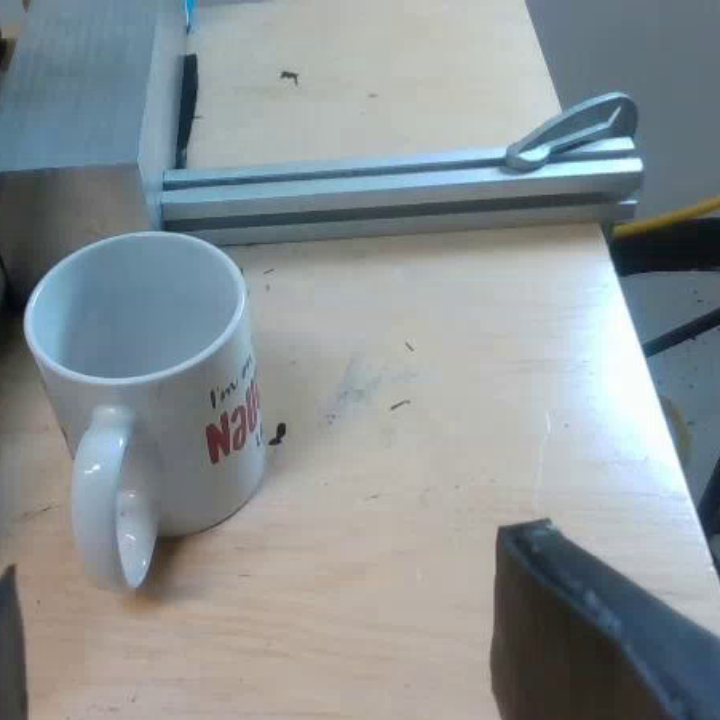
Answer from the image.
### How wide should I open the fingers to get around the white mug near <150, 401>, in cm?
7.3 cm.

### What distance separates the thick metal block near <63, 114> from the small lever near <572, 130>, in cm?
24.9 cm.

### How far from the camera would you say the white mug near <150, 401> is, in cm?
33.3 cm.

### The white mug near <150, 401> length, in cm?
12.1 cm.

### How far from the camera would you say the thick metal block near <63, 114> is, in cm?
47.1 cm.

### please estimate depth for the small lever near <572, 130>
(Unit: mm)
485 mm.

